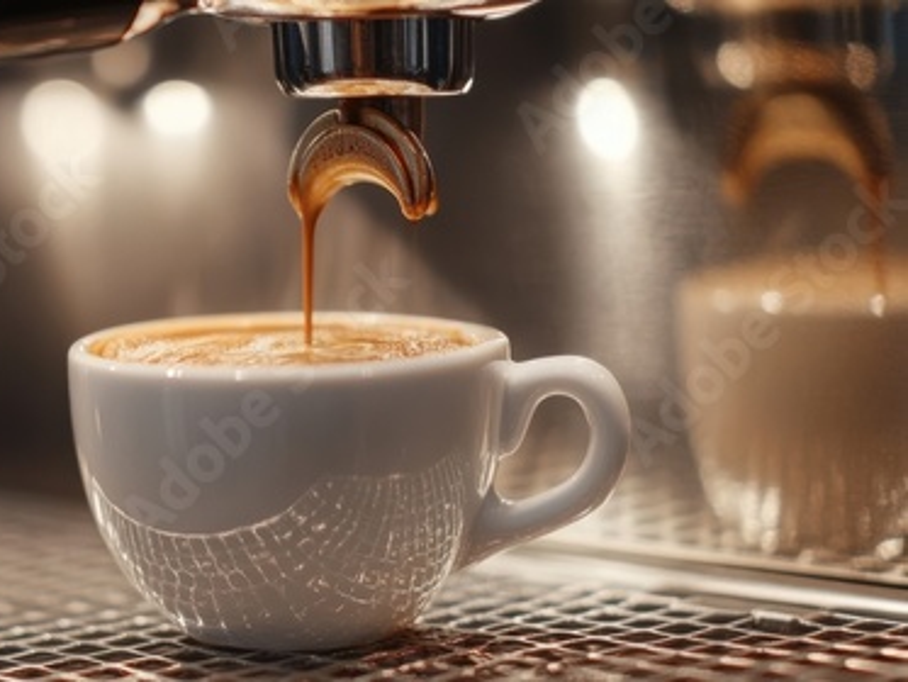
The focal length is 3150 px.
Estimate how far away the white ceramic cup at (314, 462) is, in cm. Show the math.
Opposite edges: (77, 465), (623, 465)
True size: about 9.5 cm
Size in pixels = 623 - 77 = 546 px
Depth = focal length * true size / size in pixels = 3150 * 9.5 / 546 = 54.8 cm
